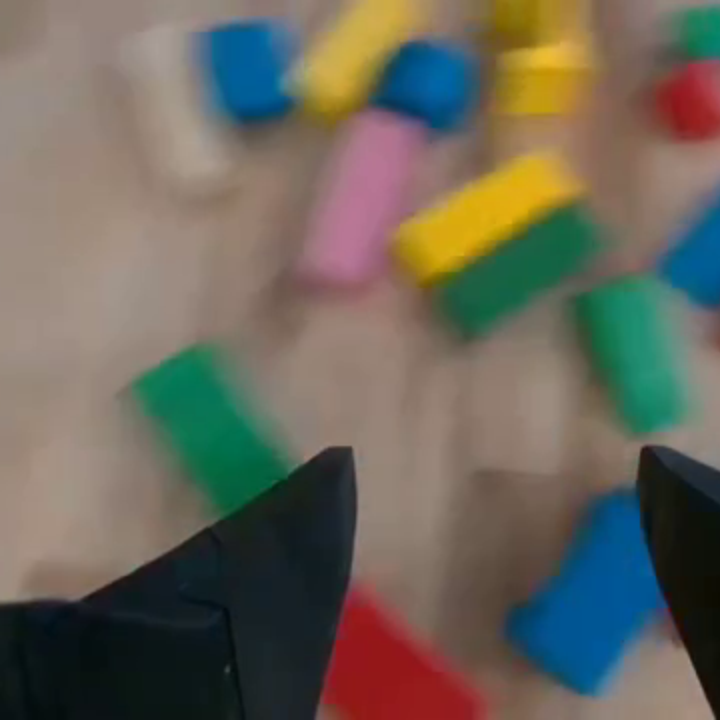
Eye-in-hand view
Question: For the small green block @ column 189, row 397, what's the left/right correction for the gripper?
a. left 91 millimetres
b. right 91 millimetres
Answer: a. left 91 millimetres

Question: how far is the red block @ column 697, row 107 away from the gripper tips
a. 113 millimetres
b. 51 millimetres
c. 539 millimetres
d. 246 millimetres
Answer: d. 246 millimetres

Question: Forward gap along the gripper's pointing direction between gripper tips and the small green block @ column 189, row 397?
a. 92 millimetres
b. 25 millimetres
c. 60 millimetres
d. 39 millimetres
Answer: a. 92 millimetres

